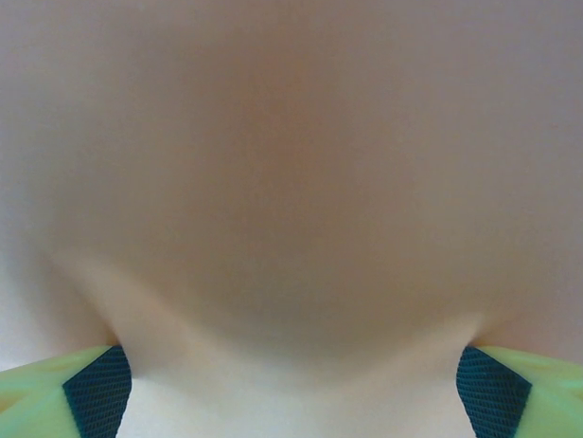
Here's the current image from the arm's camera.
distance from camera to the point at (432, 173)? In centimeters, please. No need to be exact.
6
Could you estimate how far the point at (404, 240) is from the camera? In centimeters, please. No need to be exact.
7
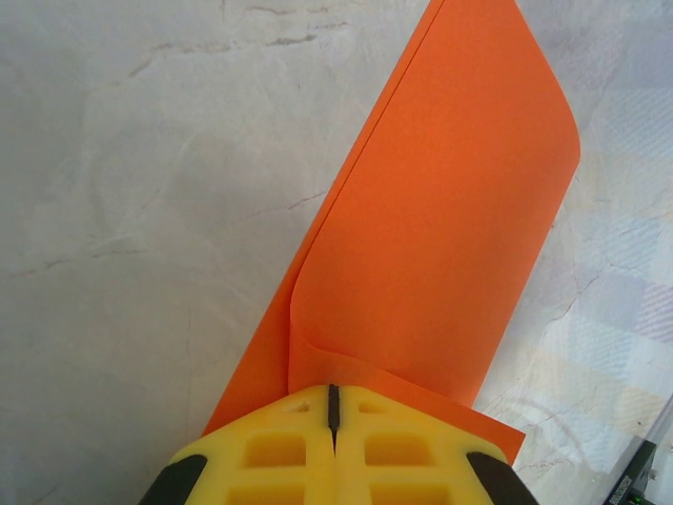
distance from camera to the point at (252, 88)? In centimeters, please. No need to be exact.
7
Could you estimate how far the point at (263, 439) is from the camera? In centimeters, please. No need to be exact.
7
